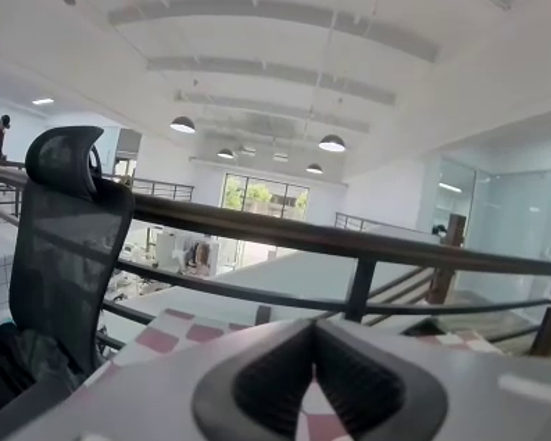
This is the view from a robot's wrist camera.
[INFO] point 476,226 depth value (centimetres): 272
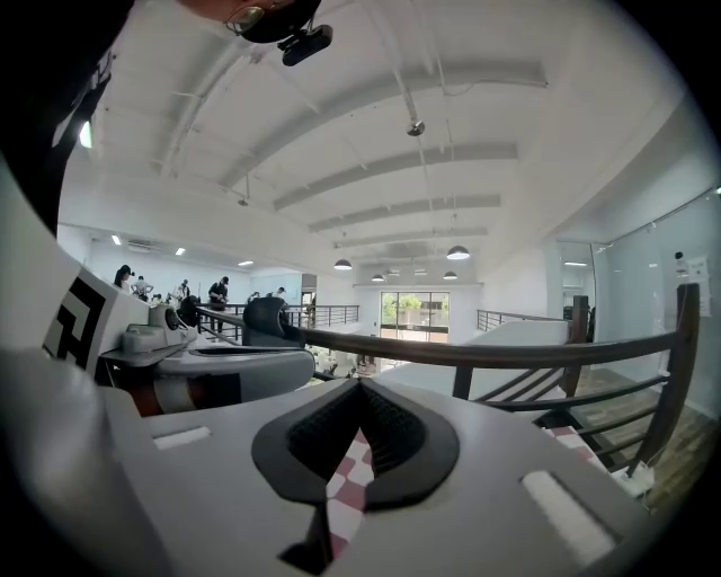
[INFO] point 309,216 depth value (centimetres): 432
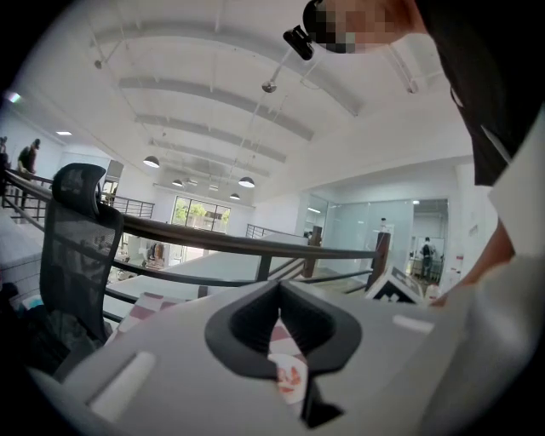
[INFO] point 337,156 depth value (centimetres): 233
